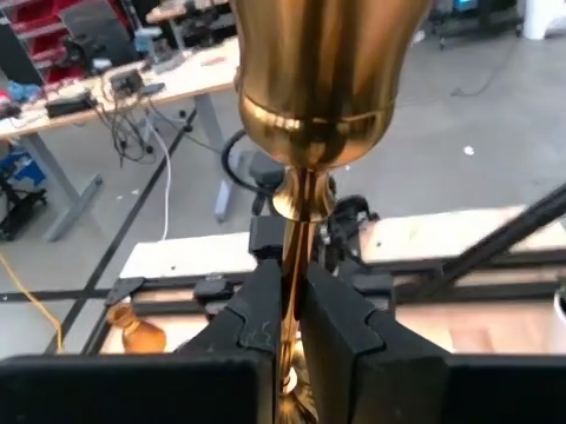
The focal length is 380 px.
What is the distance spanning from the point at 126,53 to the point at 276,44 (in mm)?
3098

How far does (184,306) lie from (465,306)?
42.1cm

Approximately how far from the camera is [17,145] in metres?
2.836

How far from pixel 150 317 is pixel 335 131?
63.7 cm

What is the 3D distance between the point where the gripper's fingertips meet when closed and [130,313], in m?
0.501

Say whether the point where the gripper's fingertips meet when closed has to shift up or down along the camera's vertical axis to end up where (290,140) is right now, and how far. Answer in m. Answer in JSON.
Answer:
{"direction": "up", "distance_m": 0.034}

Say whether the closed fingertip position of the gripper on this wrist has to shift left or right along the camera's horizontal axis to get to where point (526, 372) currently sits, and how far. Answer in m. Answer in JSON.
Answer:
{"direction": "right", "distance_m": 0.020}

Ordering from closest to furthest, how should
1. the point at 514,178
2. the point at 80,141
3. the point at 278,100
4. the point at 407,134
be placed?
the point at 278,100 → the point at 514,178 → the point at 407,134 → the point at 80,141

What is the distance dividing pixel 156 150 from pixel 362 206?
2.751 m

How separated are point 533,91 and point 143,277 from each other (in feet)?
9.374

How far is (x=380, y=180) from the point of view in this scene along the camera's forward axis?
2214mm

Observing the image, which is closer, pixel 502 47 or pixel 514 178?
pixel 514 178

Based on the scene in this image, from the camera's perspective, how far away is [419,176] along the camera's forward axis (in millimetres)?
2181

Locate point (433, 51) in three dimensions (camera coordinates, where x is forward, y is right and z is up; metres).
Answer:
(3.500, 1.332, 1.435)

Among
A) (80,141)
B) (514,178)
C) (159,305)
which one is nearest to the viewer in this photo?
(159,305)

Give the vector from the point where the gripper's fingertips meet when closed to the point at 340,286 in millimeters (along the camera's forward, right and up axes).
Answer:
(-23, 11, 3)

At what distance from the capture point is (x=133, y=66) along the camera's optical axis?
2.149 meters

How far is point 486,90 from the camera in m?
2.757

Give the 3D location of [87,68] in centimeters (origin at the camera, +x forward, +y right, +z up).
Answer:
(234.2, -124.5, 91.4)

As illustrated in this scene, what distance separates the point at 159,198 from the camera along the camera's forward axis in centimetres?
254.4

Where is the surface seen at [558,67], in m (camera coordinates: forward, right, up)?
(2.800, 1.918, 1.010)

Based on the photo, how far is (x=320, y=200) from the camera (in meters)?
0.083

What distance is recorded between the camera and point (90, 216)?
8.349 feet

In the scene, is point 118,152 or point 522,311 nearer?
point 522,311

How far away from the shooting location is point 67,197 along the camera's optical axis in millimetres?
2561

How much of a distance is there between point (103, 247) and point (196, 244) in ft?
5.754
